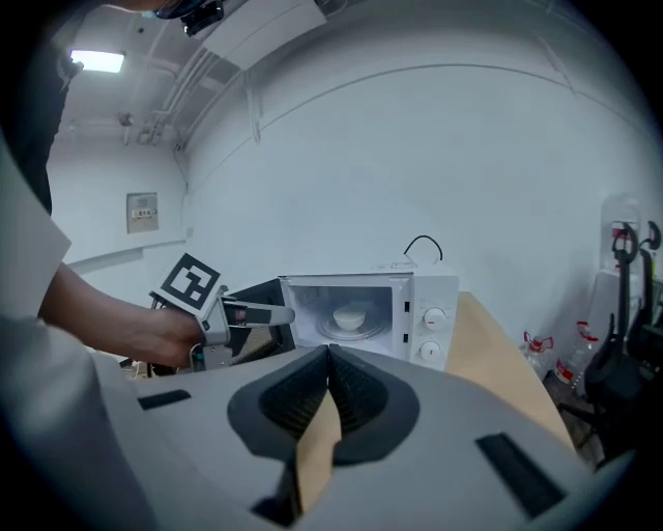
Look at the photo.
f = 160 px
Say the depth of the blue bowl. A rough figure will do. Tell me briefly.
I'd need a view that shows the blue bowl, and this one doesn't.

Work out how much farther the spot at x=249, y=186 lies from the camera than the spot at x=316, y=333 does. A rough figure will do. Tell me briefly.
Around 634 millimetres deeper.

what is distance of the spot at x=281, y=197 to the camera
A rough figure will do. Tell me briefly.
It's roughly 981 millimetres from the lens.

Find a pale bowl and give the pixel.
x=350, y=315

